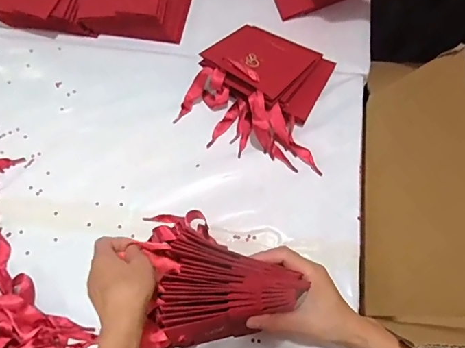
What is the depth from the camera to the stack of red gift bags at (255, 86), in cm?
65.5
